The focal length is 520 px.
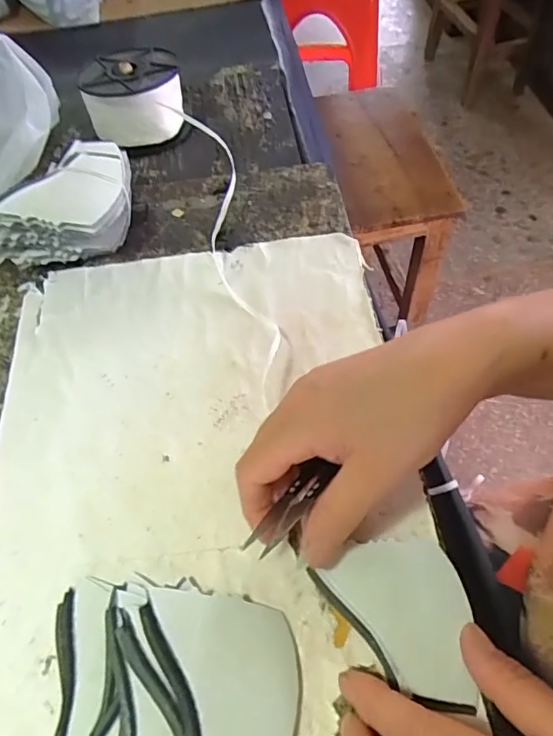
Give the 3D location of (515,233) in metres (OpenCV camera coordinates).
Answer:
(0.657, -0.370, 1.437)

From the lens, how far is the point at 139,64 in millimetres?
469

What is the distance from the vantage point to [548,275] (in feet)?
4.333

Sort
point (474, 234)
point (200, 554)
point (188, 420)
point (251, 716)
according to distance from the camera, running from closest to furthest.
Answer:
point (251, 716)
point (200, 554)
point (188, 420)
point (474, 234)

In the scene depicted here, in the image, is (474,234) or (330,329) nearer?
(330,329)

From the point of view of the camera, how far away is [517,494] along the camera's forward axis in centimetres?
44.8

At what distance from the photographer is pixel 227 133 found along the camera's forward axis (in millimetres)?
496

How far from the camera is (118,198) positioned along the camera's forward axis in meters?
0.390

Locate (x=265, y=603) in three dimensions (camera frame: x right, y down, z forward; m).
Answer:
(-0.006, 0.122, 0.276)

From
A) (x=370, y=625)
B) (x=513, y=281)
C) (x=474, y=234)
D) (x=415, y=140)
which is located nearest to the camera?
(x=370, y=625)

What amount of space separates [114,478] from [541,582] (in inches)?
11.47

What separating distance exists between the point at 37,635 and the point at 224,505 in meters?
0.115

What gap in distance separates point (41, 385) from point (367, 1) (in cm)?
127.9

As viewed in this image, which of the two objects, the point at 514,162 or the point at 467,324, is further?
the point at 514,162

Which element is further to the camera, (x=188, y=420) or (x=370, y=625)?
(x=188, y=420)

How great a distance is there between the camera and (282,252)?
40.7 cm

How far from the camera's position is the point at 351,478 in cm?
24.9

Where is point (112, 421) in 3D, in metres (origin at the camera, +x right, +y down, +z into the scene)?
(-0.105, 0.034, 0.338)

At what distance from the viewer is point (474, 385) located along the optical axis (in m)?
0.245

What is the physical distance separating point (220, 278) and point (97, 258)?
0.336 ft

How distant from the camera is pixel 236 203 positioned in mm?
439

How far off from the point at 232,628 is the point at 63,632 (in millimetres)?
89

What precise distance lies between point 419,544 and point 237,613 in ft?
0.333
